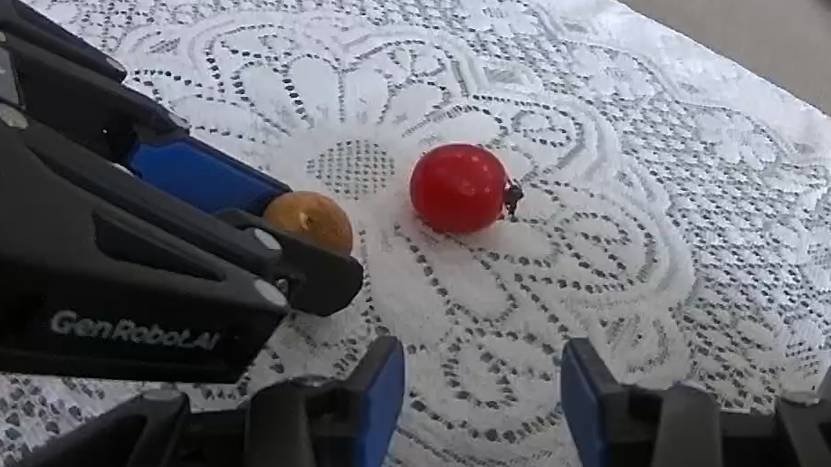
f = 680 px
> To pass between the tan fruit near (297, 205) and the glossy red fruit near (458, 185) without going around either, which side of the tan fruit near (297, 205) should the fingers skim past, left or right?
Right.
> Scanning the image right to left, which of the tan fruit near (297, 205) or the glossy red fruit near (458, 185) would the arm reach last?
The tan fruit.
